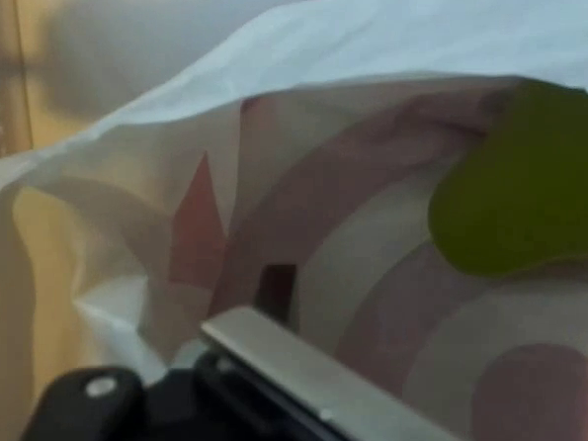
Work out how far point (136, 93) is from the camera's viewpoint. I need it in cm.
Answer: It's about 22.0 cm away.
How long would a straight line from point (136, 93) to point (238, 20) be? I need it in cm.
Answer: Estimated: 3.8 cm.
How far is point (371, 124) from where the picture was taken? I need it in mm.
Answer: Looks like 212 mm.
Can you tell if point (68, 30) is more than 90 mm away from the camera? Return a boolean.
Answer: true
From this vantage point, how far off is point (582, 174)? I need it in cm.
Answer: About 16.1 cm.
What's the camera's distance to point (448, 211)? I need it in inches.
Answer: Around 7.5 in.
